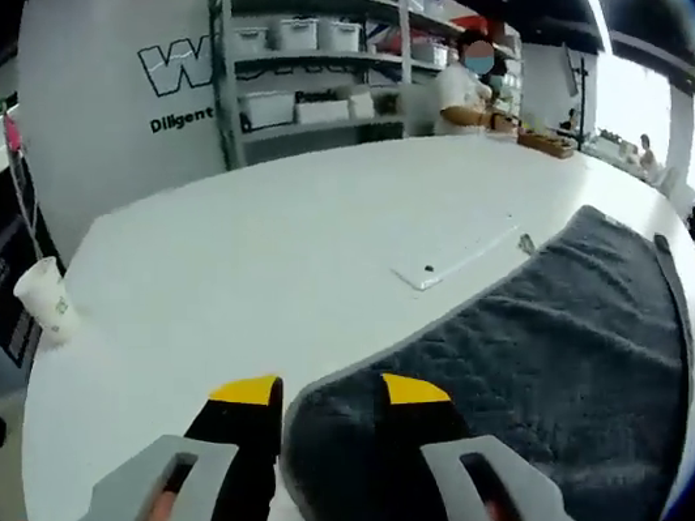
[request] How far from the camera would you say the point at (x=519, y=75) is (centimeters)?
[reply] 327cm
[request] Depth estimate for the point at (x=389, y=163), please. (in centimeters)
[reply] 65cm
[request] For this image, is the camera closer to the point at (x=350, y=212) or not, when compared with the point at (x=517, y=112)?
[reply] Yes
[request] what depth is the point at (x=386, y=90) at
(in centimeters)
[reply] 241cm
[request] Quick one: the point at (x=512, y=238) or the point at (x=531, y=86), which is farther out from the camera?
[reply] The point at (x=531, y=86)
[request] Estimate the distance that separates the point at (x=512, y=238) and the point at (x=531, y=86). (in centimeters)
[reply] 624cm
